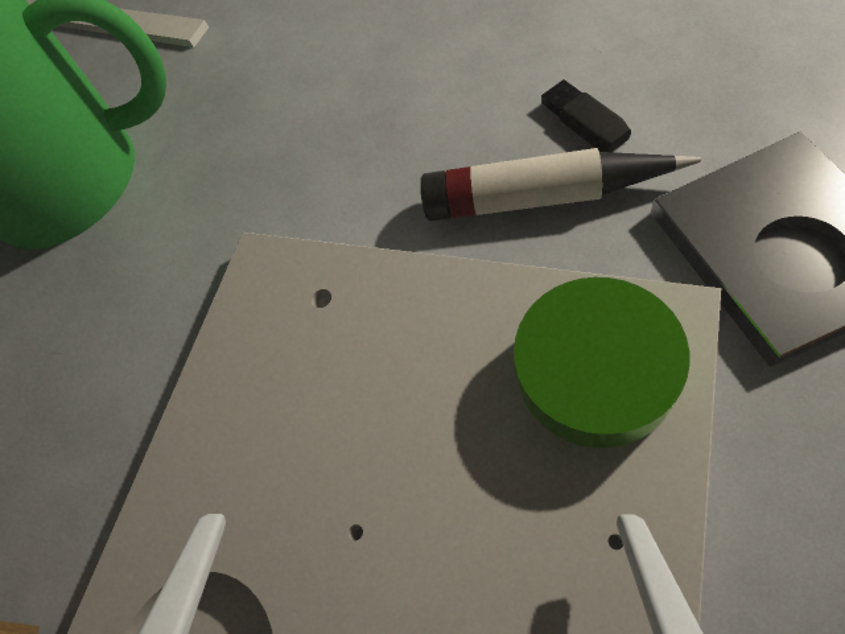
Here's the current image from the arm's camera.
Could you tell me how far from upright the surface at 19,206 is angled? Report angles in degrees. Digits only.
6
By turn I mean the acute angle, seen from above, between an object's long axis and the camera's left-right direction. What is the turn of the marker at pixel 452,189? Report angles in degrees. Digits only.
0
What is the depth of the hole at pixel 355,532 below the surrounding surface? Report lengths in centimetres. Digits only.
0.7
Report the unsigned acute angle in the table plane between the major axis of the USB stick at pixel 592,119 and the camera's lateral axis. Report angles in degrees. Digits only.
55
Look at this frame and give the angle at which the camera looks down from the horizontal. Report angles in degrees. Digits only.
62
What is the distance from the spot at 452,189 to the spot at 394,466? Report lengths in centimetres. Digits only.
9.9
